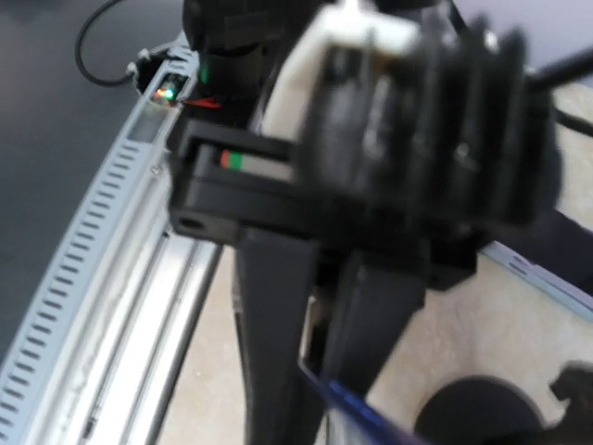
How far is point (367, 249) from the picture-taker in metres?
0.12

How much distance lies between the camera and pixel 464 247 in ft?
0.48

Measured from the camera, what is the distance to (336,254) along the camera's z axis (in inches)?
4.98

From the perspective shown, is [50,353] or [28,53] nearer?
[50,353]

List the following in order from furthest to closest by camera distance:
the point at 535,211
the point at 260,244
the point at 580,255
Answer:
1. the point at 580,255
2. the point at 260,244
3. the point at 535,211

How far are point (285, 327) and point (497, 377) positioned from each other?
1.013 feet

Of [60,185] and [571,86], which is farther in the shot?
[571,86]

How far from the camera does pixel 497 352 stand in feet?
1.21

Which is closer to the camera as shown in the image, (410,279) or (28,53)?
(410,279)

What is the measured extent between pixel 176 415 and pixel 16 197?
248mm

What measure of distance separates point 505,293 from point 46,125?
0.47 metres

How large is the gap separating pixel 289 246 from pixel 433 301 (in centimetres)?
30.1

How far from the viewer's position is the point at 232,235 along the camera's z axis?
129 millimetres

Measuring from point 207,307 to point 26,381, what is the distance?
0.15 m

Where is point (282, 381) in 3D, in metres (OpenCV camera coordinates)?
(-0.003, 0.041, 0.120)

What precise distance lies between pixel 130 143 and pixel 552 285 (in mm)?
411

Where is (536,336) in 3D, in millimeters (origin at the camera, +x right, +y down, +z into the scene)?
(212, 98, 377)

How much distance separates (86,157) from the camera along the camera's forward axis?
42.8cm

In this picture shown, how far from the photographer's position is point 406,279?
118 mm

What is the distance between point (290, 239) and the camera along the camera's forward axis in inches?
4.62

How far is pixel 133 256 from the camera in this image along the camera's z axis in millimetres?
383

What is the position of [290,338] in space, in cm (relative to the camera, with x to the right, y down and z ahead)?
(0.0, 3.0, 11.9)

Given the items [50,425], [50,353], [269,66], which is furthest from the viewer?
[269,66]
